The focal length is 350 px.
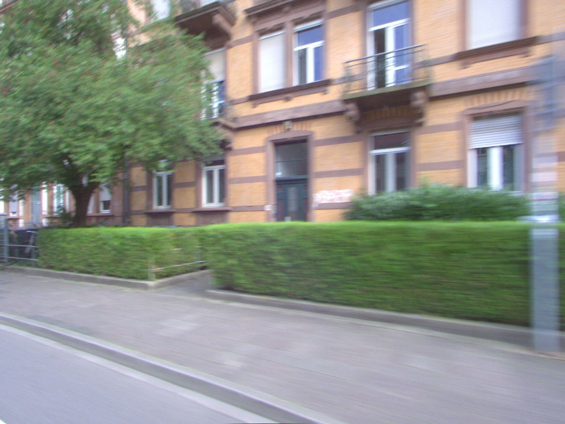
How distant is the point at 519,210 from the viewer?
7558 millimetres

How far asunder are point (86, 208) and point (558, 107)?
36.2 ft

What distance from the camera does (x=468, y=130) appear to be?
9227 mm

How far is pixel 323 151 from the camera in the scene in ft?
35.6

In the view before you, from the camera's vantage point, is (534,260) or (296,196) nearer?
(534,260)

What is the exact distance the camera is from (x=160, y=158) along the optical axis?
8.36m

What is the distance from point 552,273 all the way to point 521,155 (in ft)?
20.8

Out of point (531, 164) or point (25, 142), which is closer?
point (25, 142)

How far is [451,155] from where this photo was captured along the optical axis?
9384mm

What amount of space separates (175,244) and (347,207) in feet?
17.2

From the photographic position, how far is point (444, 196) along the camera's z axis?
7713 millimetres

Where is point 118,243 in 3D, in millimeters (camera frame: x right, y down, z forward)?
(-3543, 662, 7321)

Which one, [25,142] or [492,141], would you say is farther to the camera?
[492,141]

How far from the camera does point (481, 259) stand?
4092 mm

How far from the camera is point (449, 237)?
4302mm

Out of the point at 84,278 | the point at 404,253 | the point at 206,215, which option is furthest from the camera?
the point at 206,215

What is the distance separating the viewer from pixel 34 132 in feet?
23.0

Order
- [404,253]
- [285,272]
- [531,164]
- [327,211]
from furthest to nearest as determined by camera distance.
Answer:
[327,211] → [531,164] → [285,272] → [404,253]

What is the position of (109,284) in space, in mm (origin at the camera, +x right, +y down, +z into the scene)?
(-3817, 1549, 7435)

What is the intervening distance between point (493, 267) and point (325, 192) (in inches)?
274

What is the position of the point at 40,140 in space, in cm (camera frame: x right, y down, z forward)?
(-497, -140, 688)

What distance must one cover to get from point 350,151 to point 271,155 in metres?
2.66

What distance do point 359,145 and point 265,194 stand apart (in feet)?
11.0
